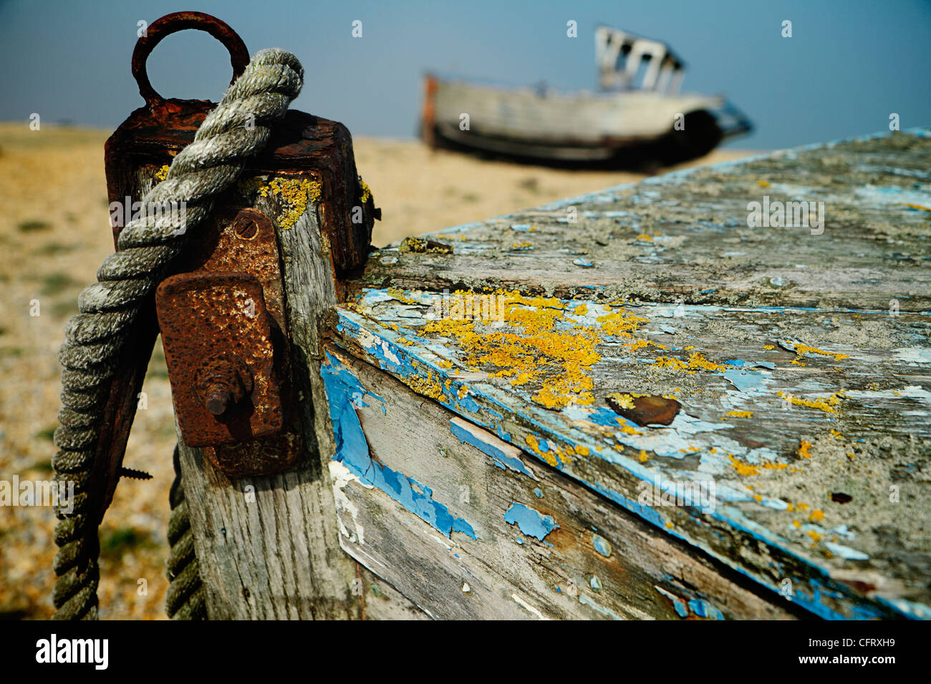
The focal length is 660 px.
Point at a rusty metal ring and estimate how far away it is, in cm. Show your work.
Location: (174, 28)
Edges: (132, 62), (235, 31)
Apparent size = √((235 - 132)² + (62 - 31)²) = 108 px
Actual size ≈ 7.3 cm
Distance = focal length × actual size / apparent size = 660 × 7.3 / 108 = 44.6 cm
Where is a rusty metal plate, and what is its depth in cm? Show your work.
Location: (220, 358)
Edges: (200, 272), (239, 441)
Apparent size = √((239 - 200)² + (441 - 272)²) = 173 px
Actual size ≈ 11.2 cm
Distance = focal length × actual size / apparent size = 660 × 11.2 / 173 = 42.7 cm
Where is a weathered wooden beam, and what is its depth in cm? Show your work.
Location: (291, 505)
Edges: (264, 617), (316, 118)
Apparent size = √((316 - 264)² + (617 - 118)²) = 502 px
Actual size ≈ 38.8 cm
Distance = focal length × actual size / apparent size = 660 × 38.8 / 502 = 51.0 cm
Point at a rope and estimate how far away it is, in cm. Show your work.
Location: (131, 291)
Edges: (56, 617), (266, 49)
Apparent size = √((266 - 56)² + (617 - 49)²) = 606 px
Actual size ≈ 40.1 cm
Distance = focal length × actual size / apparent size = 660 × 40.1 / 606 = 43.7 cm
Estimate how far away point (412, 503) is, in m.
0.48
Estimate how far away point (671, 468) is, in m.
0.34
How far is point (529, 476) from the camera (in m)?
0.39
